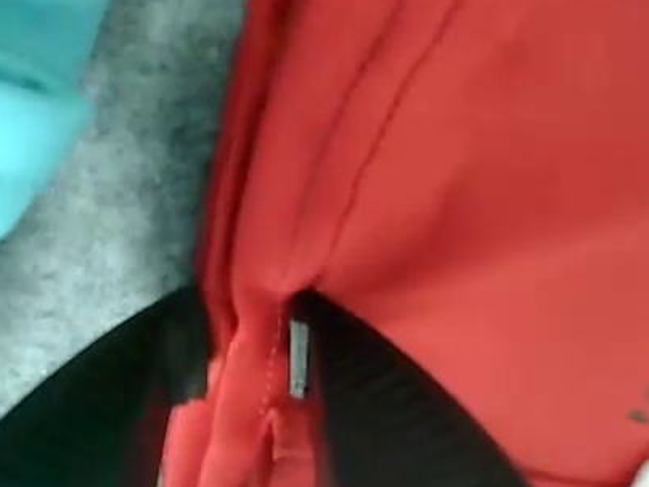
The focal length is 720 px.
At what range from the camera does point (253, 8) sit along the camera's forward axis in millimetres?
89

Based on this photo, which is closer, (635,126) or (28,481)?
(28,481)

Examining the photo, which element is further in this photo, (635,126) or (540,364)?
(540,364)

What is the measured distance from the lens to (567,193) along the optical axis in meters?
0.112

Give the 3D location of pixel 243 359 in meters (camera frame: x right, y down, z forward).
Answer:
(-0.013, 0.019, 0.120)

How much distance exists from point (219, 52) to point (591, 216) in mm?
62

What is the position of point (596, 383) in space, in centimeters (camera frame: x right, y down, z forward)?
(4.6, 2.4, 13.2)

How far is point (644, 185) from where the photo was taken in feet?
0.373

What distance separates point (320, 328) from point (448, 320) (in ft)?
0.075

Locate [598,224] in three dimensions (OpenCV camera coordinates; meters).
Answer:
(0.041, -0.003, 0.116)

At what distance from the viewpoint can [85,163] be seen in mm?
102

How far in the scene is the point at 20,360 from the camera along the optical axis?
0.126 m

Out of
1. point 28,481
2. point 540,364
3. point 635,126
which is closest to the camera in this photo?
point 28,481

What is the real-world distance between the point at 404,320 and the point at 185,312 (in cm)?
3.6

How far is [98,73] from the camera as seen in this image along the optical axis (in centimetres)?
9.3

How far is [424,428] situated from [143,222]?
0.050m

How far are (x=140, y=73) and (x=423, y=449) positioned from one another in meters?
0.060

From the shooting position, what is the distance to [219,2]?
0.294ft

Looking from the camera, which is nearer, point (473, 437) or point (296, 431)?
point (473, 437)

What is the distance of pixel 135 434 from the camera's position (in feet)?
0.314

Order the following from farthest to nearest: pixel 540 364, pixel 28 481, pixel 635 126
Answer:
1. pixel 540 364
2. pixel 635 126
3. pixel 28 481

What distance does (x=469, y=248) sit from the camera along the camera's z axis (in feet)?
0.375
